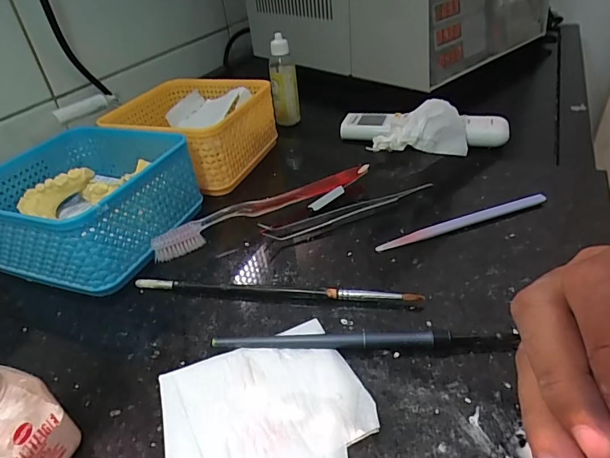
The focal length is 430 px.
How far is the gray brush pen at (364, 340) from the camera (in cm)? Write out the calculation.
Edges: (211, 340), (519, 340)
Real span across the line of sight ≈ 16.9 cm
Apparent span = 519 - 211 = 308 px
Depth = focal length * real span / apparent span = 430 * 16.9 / 308 = 23.6 cm
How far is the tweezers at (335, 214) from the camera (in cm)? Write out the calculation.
Edges: (262, 228), (432, 186)
Real span across the line of sight ≈ 13.8 cm
Apparent span = sqrt((432 - 262)^2 + (228 - 186)^2) = 175 px
Depth = focal length * real span / apparent span = 430 * 13.8 / 175 = 33.9 cm
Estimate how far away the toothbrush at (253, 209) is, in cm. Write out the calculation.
Edges: (154, 251), (369, 165)
Real span across the line of sight ≈ 18.6 cm
Apparent span = sqrt((369 - 154)^2 + (251 - 165)^2) = 232 px
Depth = focal length * real span / apparent span = 430 * 18.6 / 232 = 34.5 cm
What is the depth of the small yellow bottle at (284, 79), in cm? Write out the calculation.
Edges: (277, 32), (290, 126)
Real span across the line of sight ≈ 11.9 cm
Apparent span = sqrt((290 - 277)^2 + (126 - 32)^2) = 95 px
Depth = focal length * real span / apparent span = 430 * 11.9 / 95 = 53.9 cm
